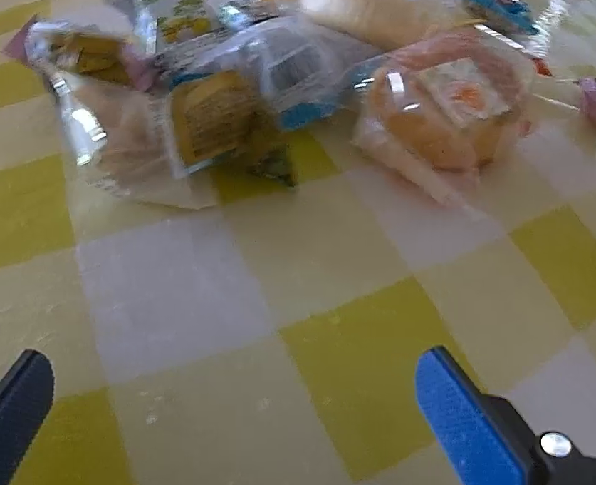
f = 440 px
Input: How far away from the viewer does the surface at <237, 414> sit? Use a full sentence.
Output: The surface at <237, 414> lies at roughly 5.0 in from the camera.
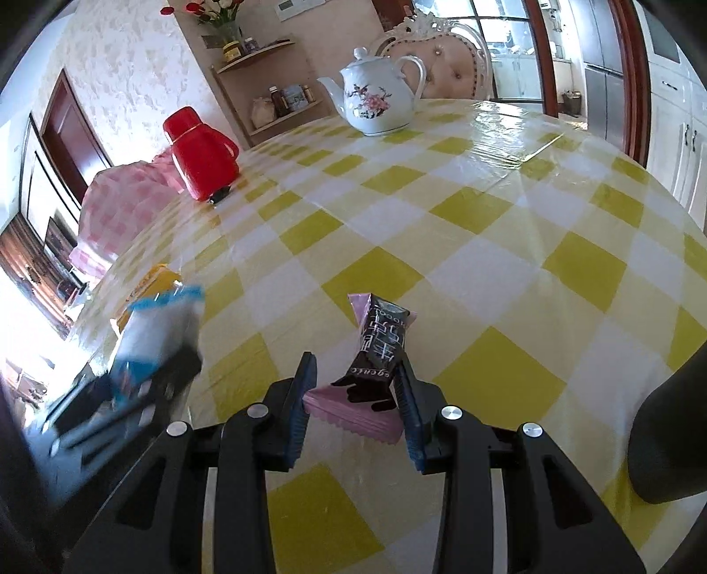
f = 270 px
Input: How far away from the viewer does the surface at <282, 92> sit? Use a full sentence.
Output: The surface at <282, 92> lies at roughly 37.8 in from the camera.
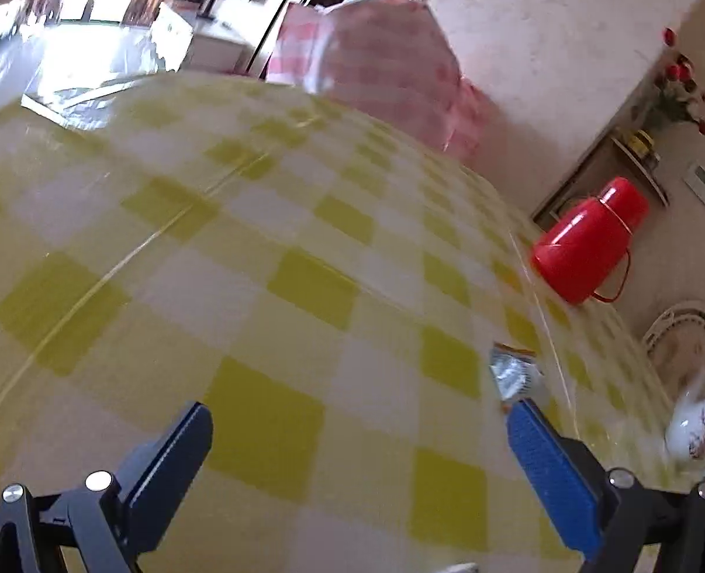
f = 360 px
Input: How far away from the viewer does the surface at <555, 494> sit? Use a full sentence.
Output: The surface at <555, 494> lies at roughly 2.8 in from the camera.
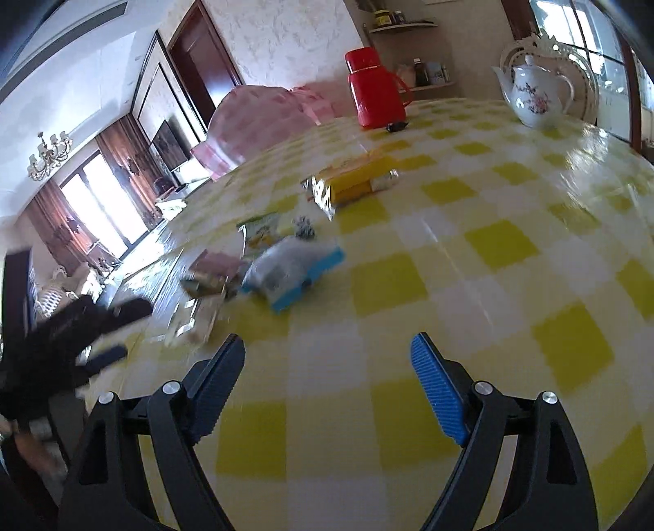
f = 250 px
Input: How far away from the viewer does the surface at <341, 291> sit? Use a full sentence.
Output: The surface at <341, 291> lies at roughly 8.2 in from the camera.
